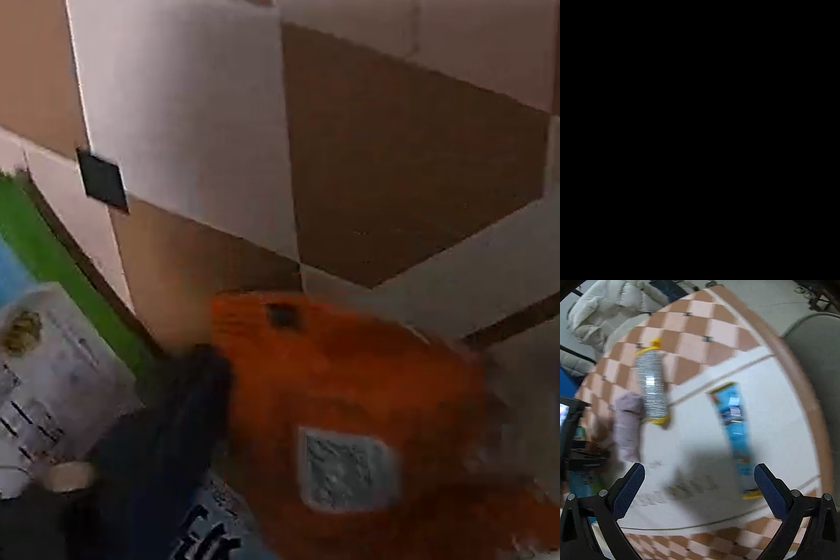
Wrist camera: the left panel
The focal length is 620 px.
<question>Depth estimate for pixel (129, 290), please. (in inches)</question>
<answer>approx. 5.2 inches</answer>
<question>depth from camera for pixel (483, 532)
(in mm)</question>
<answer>approx. 116 millimetres</answer>
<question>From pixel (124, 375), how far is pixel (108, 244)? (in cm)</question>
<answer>approx. 2.9 centimetres</answer>
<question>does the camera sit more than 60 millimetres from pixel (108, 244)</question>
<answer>yes</answer>
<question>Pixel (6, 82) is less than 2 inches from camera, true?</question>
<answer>no</answer>
